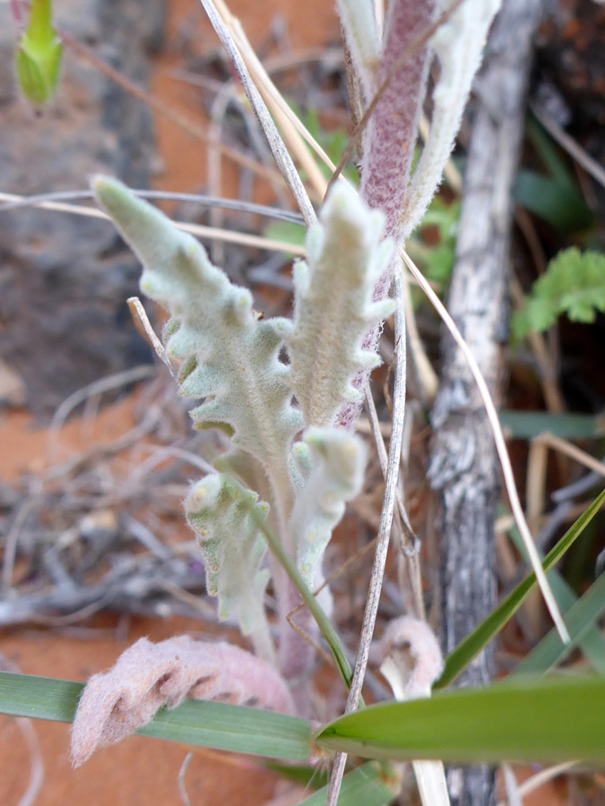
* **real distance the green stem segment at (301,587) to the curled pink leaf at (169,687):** 2.1 centimetres
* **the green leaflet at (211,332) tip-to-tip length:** 3.7 centimetres
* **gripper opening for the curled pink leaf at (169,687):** 0.7 centimetres
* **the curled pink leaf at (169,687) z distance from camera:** 9.8 centimetres
